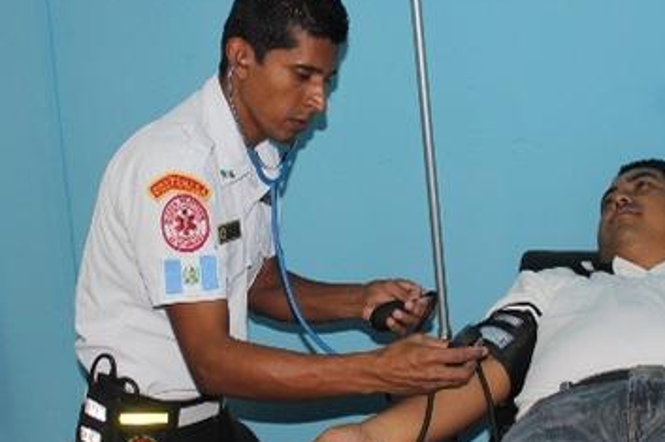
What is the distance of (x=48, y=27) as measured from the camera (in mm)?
2452

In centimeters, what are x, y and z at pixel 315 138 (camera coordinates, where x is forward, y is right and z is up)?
(231, -3, 17)

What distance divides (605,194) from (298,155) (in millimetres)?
630

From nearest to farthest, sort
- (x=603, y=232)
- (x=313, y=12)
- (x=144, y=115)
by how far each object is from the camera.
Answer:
(x=313, y=12) → (x=603, y=232) → (x=144, y=115)

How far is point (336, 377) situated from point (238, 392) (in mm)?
153

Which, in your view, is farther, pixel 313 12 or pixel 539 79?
pixel 539 79

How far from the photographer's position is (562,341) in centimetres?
189

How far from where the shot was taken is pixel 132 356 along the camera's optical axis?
1830mm

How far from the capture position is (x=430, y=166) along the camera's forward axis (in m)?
2.01

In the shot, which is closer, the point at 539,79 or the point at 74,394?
the point at 539,79

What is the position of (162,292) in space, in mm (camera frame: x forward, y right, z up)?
(1688, -250, -106)

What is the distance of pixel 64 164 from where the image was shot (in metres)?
2.51

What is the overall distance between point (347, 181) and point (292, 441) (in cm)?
58

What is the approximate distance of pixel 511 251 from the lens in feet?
7.27

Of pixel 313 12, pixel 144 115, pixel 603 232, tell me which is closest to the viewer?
pixel 313 12

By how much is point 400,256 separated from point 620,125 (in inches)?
20.0

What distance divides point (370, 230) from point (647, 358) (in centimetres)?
70

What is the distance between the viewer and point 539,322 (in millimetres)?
1980

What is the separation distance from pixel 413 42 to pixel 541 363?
0.65 meters

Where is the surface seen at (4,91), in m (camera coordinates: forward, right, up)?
(2.49, -0.70, 0.28)

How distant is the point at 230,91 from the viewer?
71.6 inches

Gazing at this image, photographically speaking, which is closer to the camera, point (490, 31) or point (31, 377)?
point (490, 31)

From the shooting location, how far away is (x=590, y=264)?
2.05m
